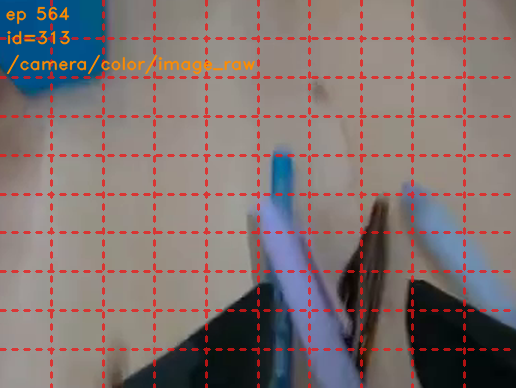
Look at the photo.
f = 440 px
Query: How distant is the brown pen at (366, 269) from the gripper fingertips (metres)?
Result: Something like 0.047 metres.
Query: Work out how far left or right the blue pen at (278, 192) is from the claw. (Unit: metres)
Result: 0.019 metres to the left, roughly.
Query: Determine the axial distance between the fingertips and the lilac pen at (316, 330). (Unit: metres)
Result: 0.020 metres forward.
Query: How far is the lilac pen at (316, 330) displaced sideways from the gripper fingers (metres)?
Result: Should be 0.005 metres to the left.
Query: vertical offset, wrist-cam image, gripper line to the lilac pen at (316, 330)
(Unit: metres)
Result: You need 0.023 metres down.
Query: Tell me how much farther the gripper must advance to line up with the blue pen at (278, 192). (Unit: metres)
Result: Approx. 0.071 metres.
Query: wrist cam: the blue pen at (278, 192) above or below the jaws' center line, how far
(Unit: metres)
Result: Nudge it 0.006 metres up.
